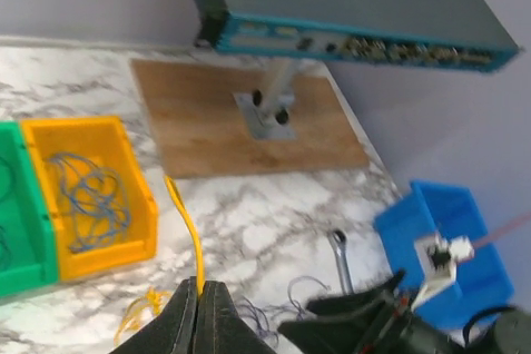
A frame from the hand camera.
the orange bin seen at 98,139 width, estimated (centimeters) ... 11.6
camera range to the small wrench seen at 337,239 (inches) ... 29.0
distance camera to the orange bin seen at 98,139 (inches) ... 21.8
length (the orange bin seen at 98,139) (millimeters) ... 183
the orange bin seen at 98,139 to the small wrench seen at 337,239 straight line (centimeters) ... 41.7
